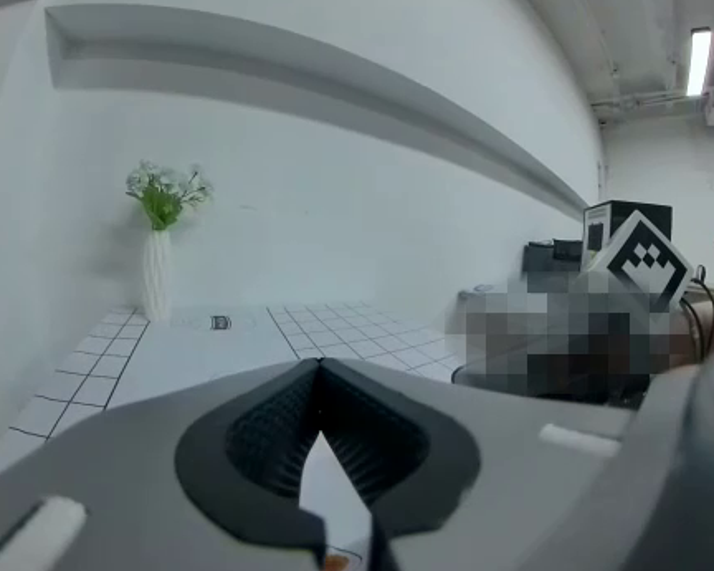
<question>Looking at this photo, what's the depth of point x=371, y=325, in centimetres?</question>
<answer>67.3 centimetres</answer>
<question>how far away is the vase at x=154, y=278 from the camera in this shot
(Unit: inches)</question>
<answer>17.0 inches</answer>
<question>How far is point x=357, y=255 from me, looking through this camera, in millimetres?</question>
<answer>822 millimetres</answer>
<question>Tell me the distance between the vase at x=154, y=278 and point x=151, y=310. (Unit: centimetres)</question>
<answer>7.7 centimetres</answer>
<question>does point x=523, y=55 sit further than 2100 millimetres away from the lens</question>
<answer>No</answer>
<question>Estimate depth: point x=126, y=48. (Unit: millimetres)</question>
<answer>290 millimetres</answer>
